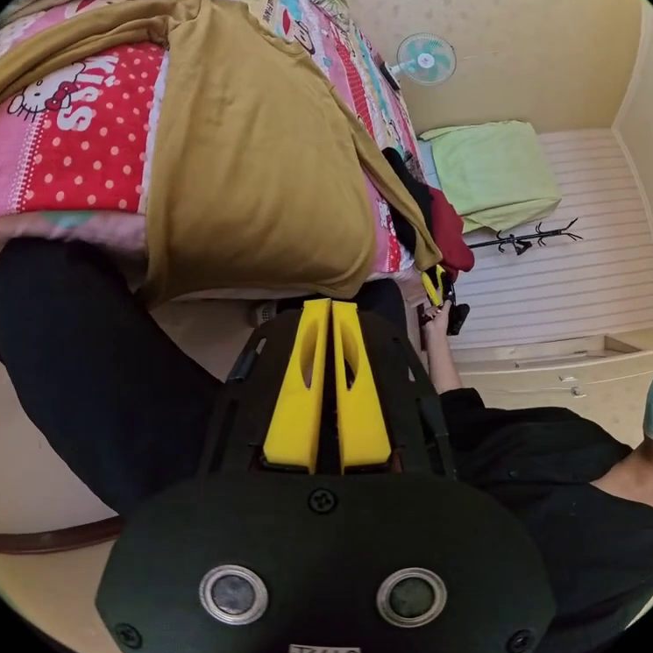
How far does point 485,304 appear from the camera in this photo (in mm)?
2304

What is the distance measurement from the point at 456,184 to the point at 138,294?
2500 millimetres

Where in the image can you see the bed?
[76, 152]

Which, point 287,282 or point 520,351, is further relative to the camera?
point 520,351

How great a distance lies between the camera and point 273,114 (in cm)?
28.1

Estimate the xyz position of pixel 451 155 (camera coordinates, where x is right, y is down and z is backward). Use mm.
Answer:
(1194, -1614, -1819)

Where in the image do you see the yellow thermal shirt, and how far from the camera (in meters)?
(260, 160), 0.260 meters

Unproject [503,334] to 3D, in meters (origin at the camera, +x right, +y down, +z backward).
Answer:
(1.887, 0.111, -2.240)

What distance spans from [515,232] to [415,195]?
201.7cm

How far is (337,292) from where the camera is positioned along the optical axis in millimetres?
521

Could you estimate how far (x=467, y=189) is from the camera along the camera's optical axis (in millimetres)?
1824

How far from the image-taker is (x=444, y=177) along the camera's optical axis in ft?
6.229

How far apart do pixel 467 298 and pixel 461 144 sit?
5.209 feet

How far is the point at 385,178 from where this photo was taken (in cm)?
54.1

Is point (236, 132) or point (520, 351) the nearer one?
point (236, 132)

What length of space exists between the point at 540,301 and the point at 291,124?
277.9cm

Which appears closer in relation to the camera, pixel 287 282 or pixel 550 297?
pixel 287 282

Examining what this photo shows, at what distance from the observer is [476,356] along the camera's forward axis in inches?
94.82

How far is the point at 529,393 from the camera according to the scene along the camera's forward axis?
1.072 m
